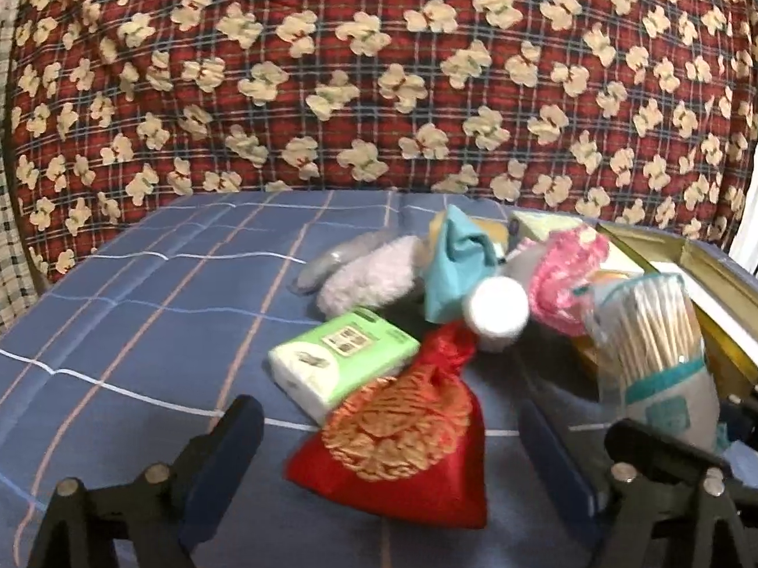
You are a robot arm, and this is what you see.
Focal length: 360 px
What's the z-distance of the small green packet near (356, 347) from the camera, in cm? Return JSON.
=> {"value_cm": 18.3}
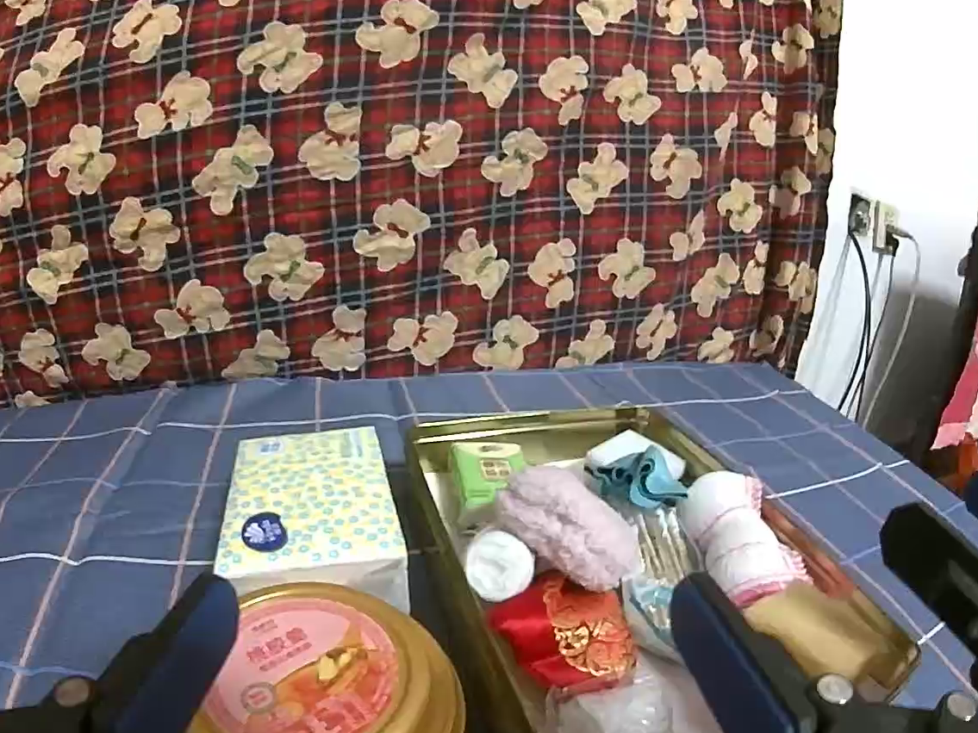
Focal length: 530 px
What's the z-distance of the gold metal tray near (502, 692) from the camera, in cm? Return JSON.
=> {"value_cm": 18.0}
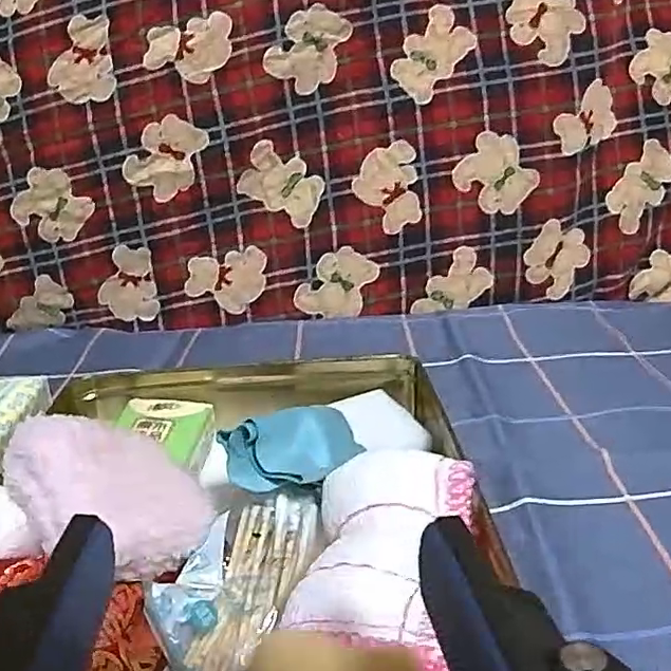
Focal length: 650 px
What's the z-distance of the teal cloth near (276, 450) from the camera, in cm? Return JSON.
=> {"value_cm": 24.9}
